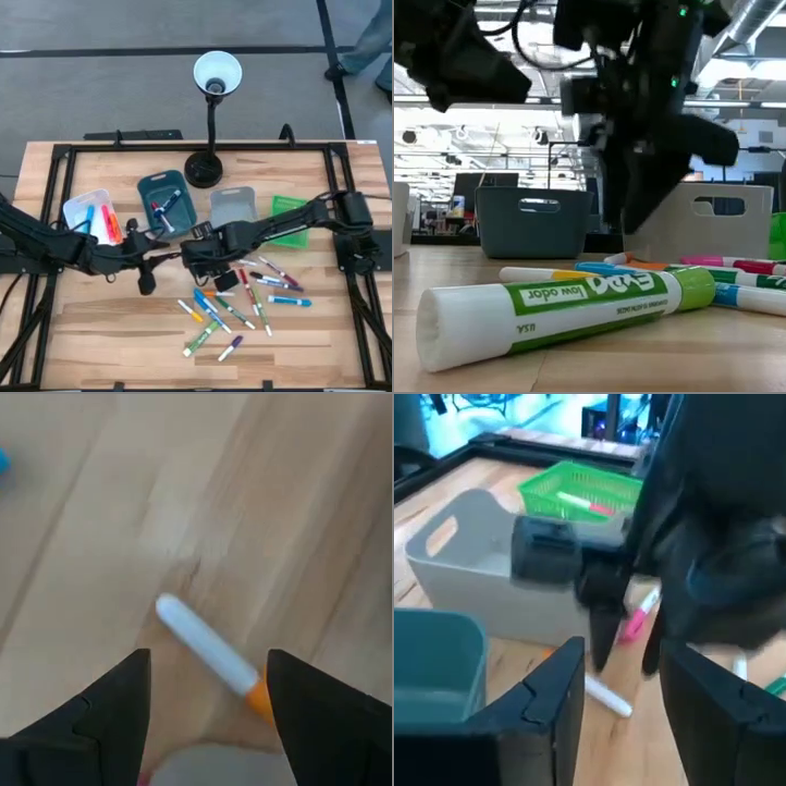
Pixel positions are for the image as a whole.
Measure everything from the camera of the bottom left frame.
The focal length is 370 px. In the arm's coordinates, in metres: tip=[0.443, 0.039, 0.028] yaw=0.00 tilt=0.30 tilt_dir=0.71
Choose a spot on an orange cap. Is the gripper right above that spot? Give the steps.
Orange cap: pixel (259, 698)
Going straight down, the gripper lands at: (186, 636)
Offset right in the picture ≈ 0.030 m
Offset up in the picture ≈ -0.028 m
Picture right, in the arm's axes = (cos(yaw), sin(yaw)) = (cos(0.00), sin(0.00)) = (1.000, 0.000)
Picture up, in the arm's axes = (-sin(yaw), cos(yaw)) = (0.000, 1.000)
Move = offset right × picture right + offset up × picture up = 0.030 × (1.000, 0.000) + (-0.028) × (0.000, 1.000) = (0.030, -0.028) m
New position = tip + move = (0.443, 0.039) + (0.030, -0.028) = (0.473, 0.011) m
Length of the move = √(0.030² + (-0.028)²) = 0.041 m
Lined up (within 0.02 m)? 0.041 ≥ 0.02, so no
